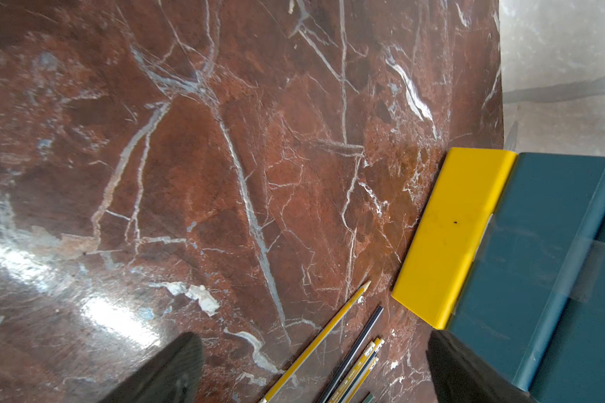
Measured from the camera, the yellow pencil at (x=335, y=319) is 269 mm away.
From the hand's current position, the yellow pencil at (x=335, y=319) is to the right.
